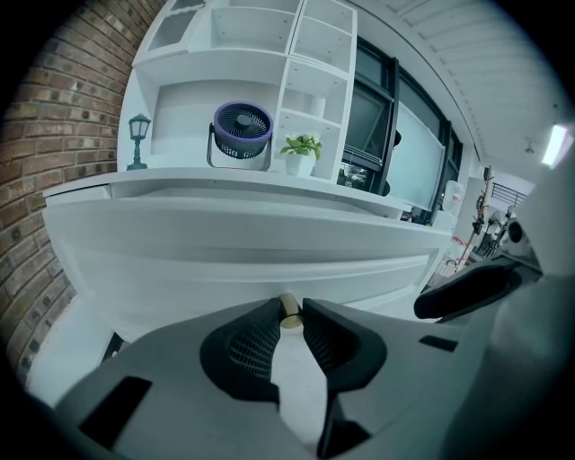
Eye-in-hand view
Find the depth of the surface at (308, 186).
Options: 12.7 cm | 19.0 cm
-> 19.0 cm
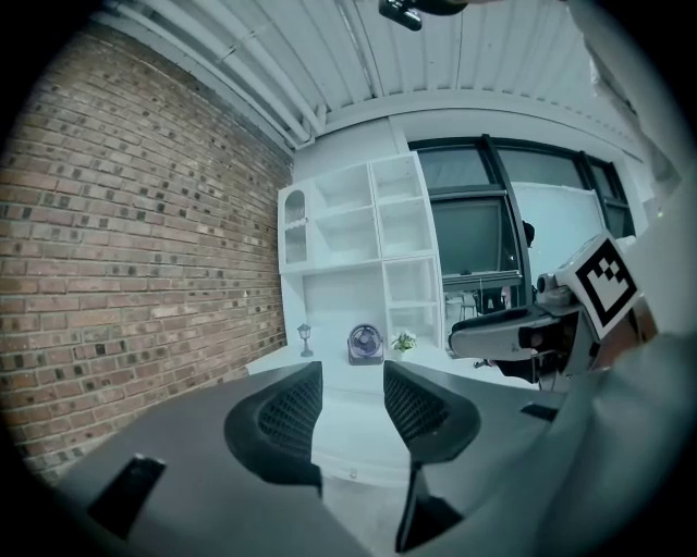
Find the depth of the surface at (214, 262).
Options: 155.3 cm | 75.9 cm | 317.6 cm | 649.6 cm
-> 75.9 cm
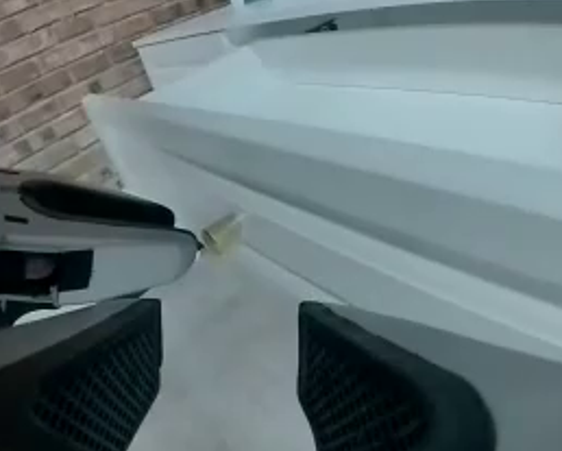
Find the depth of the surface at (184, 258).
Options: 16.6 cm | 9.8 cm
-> 16.6 cm
